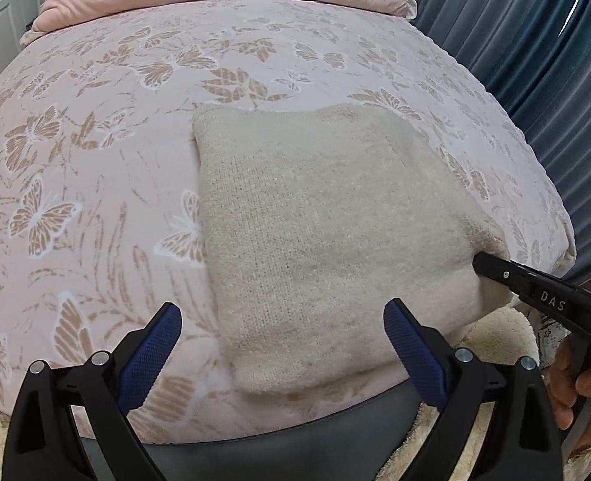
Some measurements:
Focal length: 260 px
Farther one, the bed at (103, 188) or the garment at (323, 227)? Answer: the bed
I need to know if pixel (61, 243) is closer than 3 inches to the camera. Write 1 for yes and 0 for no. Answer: 0
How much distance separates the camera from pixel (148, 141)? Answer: 9.9 inches
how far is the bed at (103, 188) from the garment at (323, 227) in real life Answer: 8.9 inches
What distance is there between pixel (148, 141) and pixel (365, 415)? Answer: 14.6 inches
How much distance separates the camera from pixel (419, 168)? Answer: 8.7 inches
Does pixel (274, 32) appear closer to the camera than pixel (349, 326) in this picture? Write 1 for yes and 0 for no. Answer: 0
